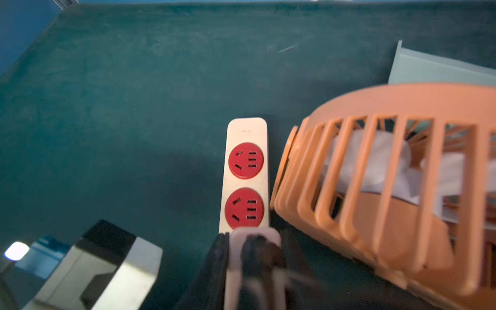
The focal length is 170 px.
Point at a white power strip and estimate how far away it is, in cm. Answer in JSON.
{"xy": [245, 129], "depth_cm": 20.0}
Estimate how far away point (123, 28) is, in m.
0.375
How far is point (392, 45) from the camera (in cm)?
25.5
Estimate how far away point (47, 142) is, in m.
0.274
